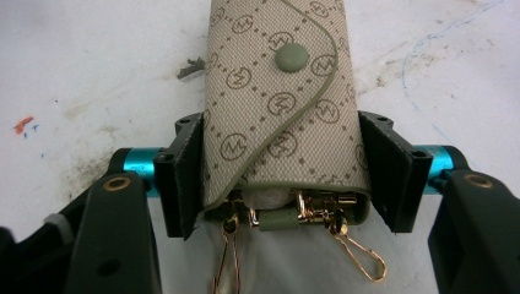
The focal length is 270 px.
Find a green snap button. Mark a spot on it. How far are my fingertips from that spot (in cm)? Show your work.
Where the fingertips would meet: at (280, 162), depth ≈ 11.2 cm
Green snap button: at (291, 58), depth ≈ 8.1 cm
Ahead = object depth − fingertip depth = 8.1 − 11.2 = -3.1 cm
Right of the fingertips ≈ 0.1 cm
Down from the fingertips ≈ -3.3 cm
Total distance = √(ahead² + right² + down²) = √((-3.1)² + 0.1² + (-3.3)²) = 4.5 cm
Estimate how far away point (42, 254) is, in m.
0.057
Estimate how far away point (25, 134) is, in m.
0.118
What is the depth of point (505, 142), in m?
0.108
